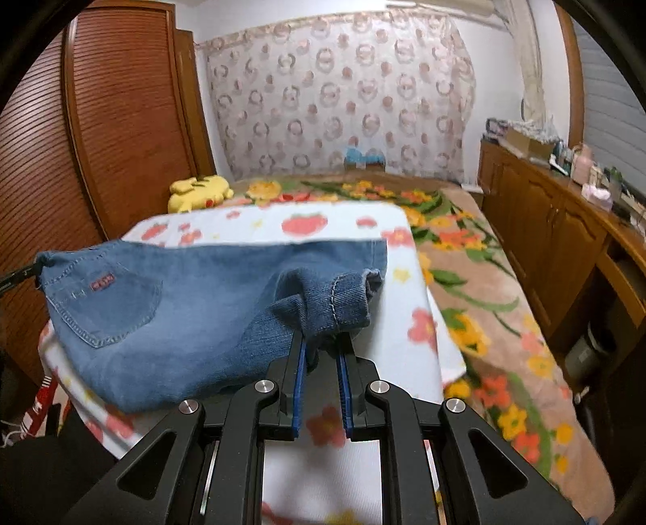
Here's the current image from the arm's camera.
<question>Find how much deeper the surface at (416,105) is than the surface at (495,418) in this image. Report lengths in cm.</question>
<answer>About 116.0 centimeters.</answer>
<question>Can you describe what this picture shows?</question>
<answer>A black two-fingered gripper is at a folded piece of blue denim clothing above a bed with floral covers, in a bedroom with a curtained window and wooden furniture.</answer>
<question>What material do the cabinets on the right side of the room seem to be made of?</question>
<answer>They seem to be made of brown wood.</answer>
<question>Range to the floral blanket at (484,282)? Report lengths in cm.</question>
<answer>The depth is 60.4 centimeters.</answer>
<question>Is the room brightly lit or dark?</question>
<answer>The room is fairly bright, with light coming through the curtained window at the back.</answer>
